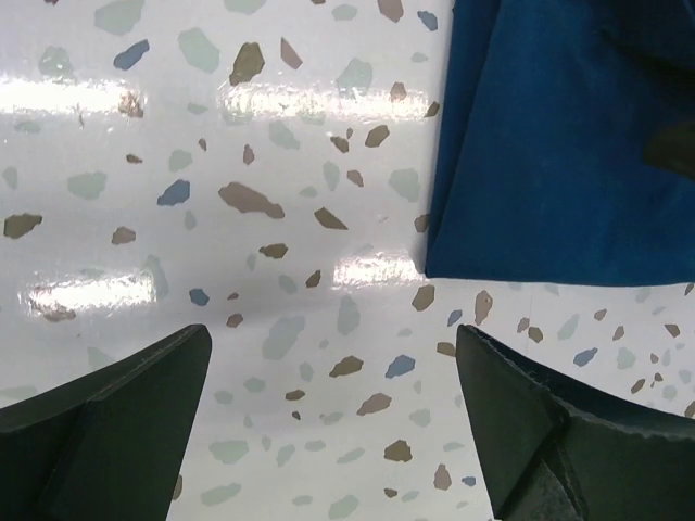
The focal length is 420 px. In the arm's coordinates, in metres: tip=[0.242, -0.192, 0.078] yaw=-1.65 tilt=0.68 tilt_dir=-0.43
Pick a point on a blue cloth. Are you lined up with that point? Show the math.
Blue cloth: at (563, 86)
Going straight down, the gripper lands at: (299, 284)
Gap right in the picture ≈ 0.139 m
Gap up in the picture ≈ 0.101 m
Picture right, in the arm's axes = (cos(yaw), sin(yaw)) = (cos(-1.65), sin(-1.65)) = (-0.079, -0.997)
Picture up, in the arm's axes = (-sin(yaw), cos(yaw)) = (0.997, -0.079)
Move = gap right × picture right + gap up × picture up = 0.139 × (-0.079, -0.997) + 0.101 × (0.997, -0.079) = (0.090, -0.147) m
Target = tip + move = (0.242, -0.192) + (0.090, -0.147) = (0.332, -0.339) m
Distance to move = √(0.090² + (-0.147)²) = 0.172 m
Lined up (within 0.02 m)? 0.172 ≥ 0.02, so no
